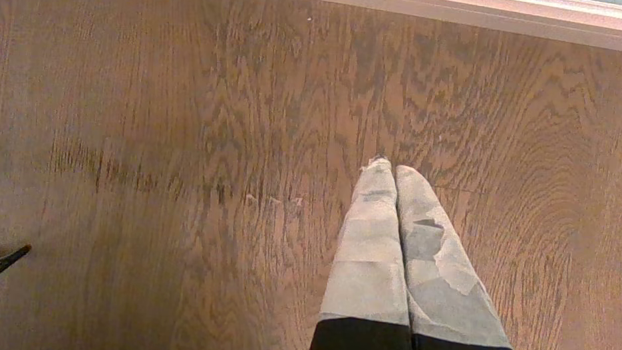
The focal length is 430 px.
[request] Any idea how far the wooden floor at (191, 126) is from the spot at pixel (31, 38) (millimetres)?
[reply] about 230 millimetres
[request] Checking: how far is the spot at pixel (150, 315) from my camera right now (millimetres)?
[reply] about 577 millimetres
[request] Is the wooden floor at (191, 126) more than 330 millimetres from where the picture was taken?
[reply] yes
